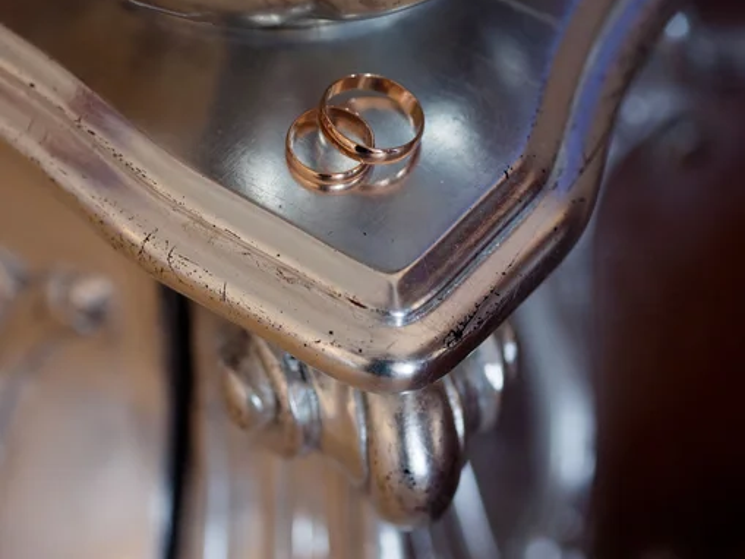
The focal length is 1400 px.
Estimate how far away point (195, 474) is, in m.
0.314
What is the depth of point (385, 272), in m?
0.258
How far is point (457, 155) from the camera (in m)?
0.277
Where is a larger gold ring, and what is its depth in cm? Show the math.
Pixel: (369, 148)
Edges: (321, 101), (422, 135)
Apparent span = √((422 − 321)² + (135 − 101)²) = 107 px
Physical span ≈ 2.1 cm
Distance = focal length × physical span ÷ apparent span = 1400 × 2.1 ÷ 107 = 27.5 cm
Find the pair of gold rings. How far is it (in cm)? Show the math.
Pixel: (354, 126)
Edges: (290, 166), (414, 97)
Apparent span = √((414 − 290)² + (166 − 97)²) = 142 px
Physical span ≈ 2.8 cm
Distance = focal length × physical span ÷ apparent span = 1400 × 2.8 ÷ 142 = 27.6 cm
